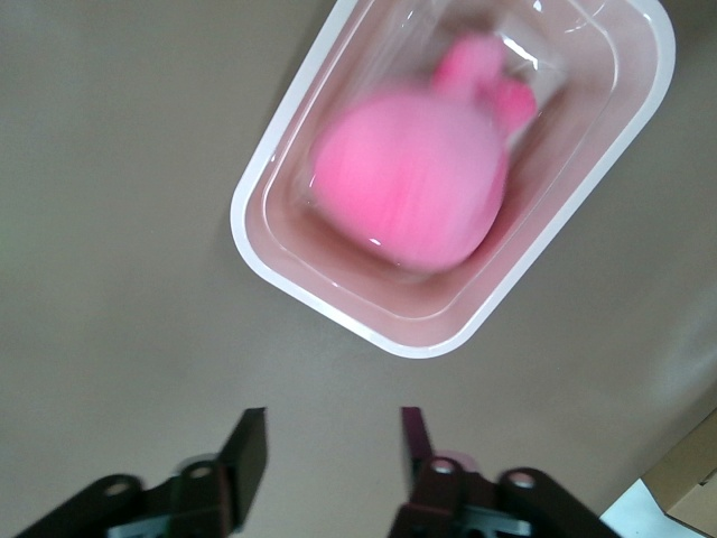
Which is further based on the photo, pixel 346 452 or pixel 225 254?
pixel 346 452

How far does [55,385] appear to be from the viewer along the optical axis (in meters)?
0.58

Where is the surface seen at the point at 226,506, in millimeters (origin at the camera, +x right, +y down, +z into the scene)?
(-33, 57, 104)

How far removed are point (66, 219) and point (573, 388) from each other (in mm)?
658

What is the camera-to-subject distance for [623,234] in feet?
1.60

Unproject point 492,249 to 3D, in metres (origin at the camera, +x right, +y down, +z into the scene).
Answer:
(0.124, -0.020, 0.411)

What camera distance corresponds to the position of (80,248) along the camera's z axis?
20.31 inches

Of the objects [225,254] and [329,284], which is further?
[225,254]

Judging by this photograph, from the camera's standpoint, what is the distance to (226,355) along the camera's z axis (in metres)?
0.56

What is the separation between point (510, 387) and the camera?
1.840ft

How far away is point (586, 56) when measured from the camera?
390 mm

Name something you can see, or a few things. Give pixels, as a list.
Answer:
- toy [408,181]

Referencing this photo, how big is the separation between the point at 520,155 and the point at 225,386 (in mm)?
460

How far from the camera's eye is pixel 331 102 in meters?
0.43

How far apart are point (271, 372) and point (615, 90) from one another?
0.48 metres

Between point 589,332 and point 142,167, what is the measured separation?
56.0 centimetres

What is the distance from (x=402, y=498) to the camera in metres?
0.63

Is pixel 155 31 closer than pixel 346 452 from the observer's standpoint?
Yes
